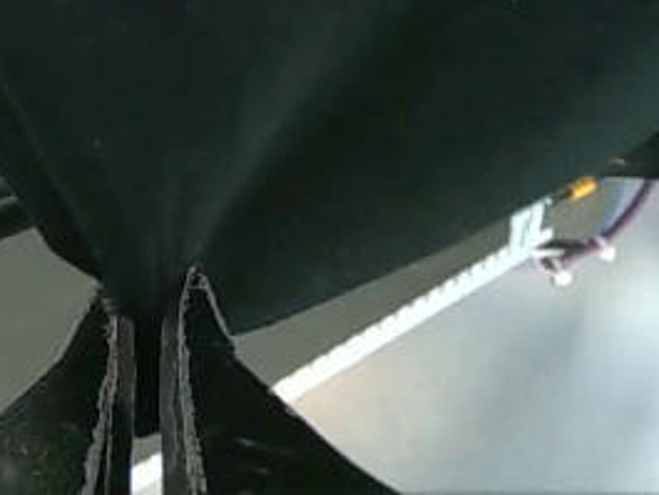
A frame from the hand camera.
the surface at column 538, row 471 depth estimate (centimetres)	67.4
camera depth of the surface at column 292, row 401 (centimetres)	42.9
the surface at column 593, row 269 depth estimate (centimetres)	61.1
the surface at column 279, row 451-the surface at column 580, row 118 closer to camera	surface at column 279, row 451
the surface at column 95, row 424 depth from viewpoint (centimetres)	8.9
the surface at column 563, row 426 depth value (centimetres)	67.3
